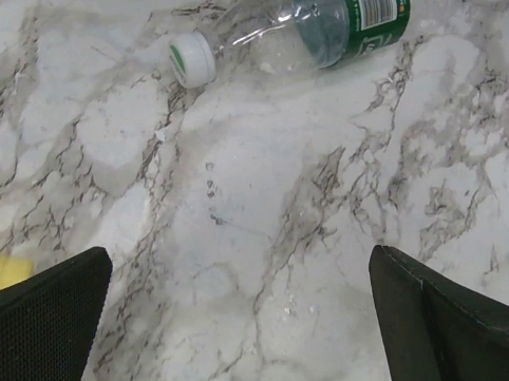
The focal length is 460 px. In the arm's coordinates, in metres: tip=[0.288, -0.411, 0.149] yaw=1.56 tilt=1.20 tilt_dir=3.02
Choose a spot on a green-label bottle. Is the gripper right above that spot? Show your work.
Green-label bottle: at (336, 11)
Spot straight below the gripper: (181, 298)
Error right in the picture ≈ 0.082 m
Error up in the picture ≈ 0.178 m
Picture right, in the arm's axes = (cos(yaw), sin(yaw)) = (cos(1.56), sin(1.56)) = (0.011, 1.000)
Picture up, in the arm's axes = (-sin(yaw), cos(yaw)) = (-1.000, 0.011)
Move = error right × picture right + error up × picture up = 0.082 × (0.011, 1.000) + 0.178 × (-1.000, 0.011) = (-0.177, 0.084) m
Goal = tip + move = (0.288, -0.411) + (-0.177, 0.084) = (0.111, -0.327) m
Length of the move = √((-0.177)² + 0.084²) = 0.196 m
Lined up (within 0.02 m)? 0.196 ≥ 0.02, so no
